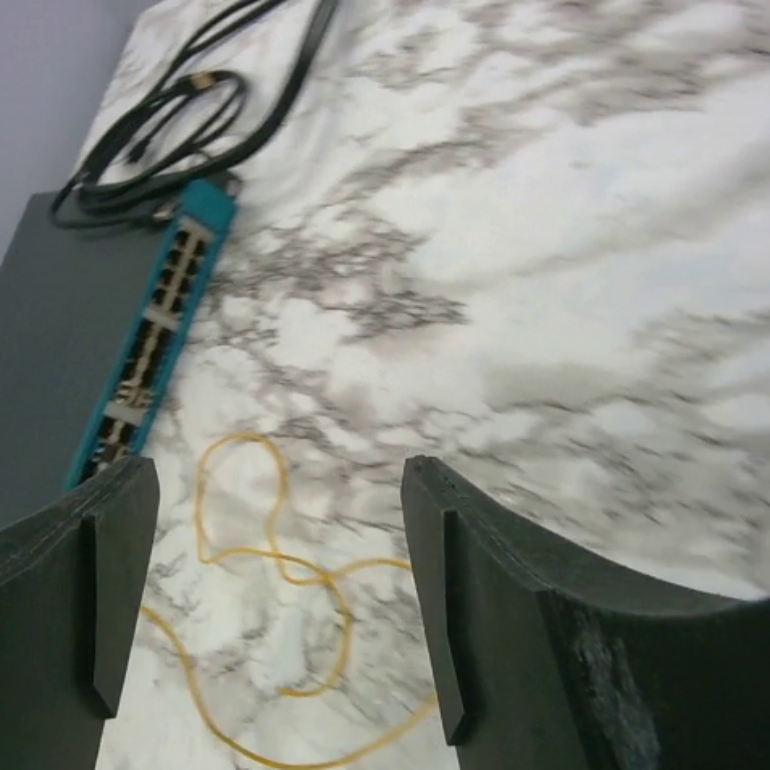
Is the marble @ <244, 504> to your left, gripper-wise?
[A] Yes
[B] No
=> A
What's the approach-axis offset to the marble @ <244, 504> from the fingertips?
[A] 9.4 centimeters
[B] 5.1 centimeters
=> A
